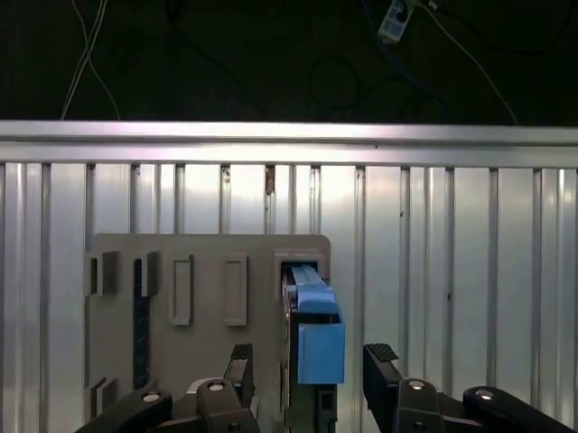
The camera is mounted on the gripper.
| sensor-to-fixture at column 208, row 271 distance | 0.306m |
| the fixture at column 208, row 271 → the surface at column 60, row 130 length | 0.182m |
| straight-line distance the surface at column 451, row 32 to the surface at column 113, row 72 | 1.089m |
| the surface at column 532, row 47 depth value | 1.143m |
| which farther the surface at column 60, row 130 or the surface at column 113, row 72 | the surface at column 113, row 72 |
